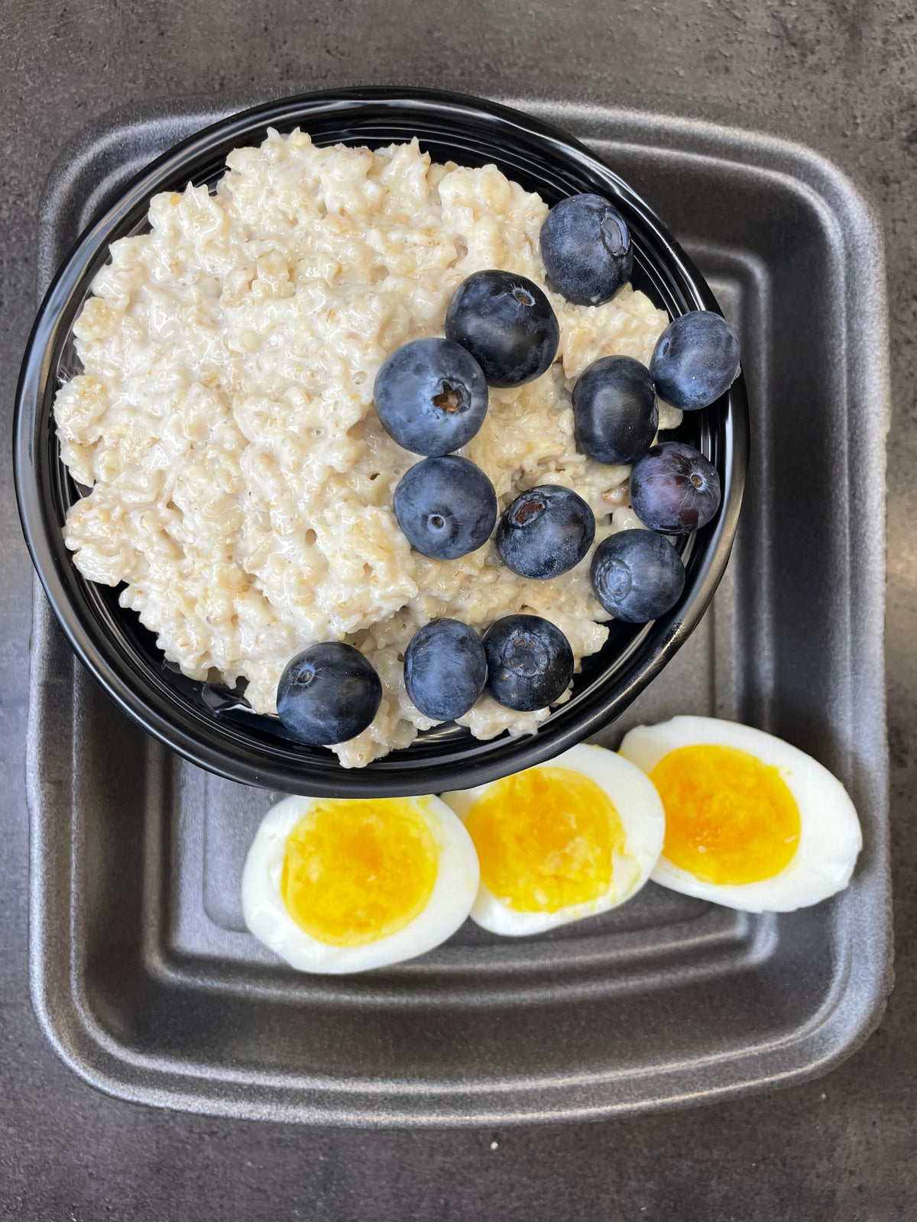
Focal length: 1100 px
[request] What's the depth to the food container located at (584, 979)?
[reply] 27.3 cm
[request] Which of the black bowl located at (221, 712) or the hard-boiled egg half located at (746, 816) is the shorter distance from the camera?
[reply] the black bowl
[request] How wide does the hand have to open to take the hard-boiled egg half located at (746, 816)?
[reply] 4.3 cm
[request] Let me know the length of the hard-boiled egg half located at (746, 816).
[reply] 6.3 cm
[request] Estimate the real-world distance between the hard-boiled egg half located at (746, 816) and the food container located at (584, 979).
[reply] 5.7 cm
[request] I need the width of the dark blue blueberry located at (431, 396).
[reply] 2.0 cm
